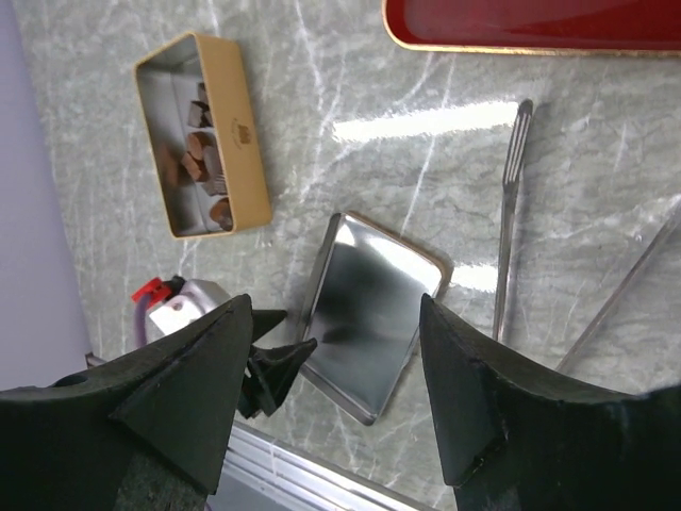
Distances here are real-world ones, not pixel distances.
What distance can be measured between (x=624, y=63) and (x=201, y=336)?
0.28 metres

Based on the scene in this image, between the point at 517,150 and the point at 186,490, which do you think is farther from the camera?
the point at 517,150

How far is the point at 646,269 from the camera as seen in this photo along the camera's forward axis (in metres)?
0.27

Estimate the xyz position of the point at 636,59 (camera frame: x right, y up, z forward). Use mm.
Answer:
(171, 115, 245)

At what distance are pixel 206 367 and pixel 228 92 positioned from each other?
35.8 centimetres

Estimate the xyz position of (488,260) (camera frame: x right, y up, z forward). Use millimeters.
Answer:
(109, -5, 323)

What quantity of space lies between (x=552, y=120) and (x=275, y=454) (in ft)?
1.61

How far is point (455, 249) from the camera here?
0.34 meters

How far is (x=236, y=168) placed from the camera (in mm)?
404

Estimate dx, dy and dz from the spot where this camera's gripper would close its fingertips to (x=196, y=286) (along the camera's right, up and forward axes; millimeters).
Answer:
(-101, -5, 143)

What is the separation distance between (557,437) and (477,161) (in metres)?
0.28

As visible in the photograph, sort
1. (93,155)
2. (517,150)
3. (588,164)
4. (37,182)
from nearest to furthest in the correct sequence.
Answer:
(588,164)
(517,150)
(93,155)
(37,182)

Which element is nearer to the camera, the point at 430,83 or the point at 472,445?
the point at 472,445

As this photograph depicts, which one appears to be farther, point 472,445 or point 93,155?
point 93,155

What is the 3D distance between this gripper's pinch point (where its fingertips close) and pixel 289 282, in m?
0.31

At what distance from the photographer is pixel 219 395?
0.11m

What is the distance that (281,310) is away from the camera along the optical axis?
0.46 metres

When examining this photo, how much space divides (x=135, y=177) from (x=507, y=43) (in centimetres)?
49.8

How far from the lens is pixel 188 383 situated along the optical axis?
0.09m

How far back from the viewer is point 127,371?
8.1cm

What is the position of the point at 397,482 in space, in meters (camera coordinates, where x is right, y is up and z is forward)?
(0.051, -0.238, 0.430)

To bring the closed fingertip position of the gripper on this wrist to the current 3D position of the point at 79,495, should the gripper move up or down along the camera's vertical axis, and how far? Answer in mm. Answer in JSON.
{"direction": "down", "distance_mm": 17}

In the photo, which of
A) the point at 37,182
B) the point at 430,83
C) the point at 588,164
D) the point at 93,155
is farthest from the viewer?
the point at 37,182

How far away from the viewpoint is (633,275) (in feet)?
0.89

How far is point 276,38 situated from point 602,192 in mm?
306

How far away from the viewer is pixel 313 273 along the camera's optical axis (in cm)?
42.7

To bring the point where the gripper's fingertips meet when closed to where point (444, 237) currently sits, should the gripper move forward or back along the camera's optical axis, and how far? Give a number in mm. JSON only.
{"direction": "forward", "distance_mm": 190}
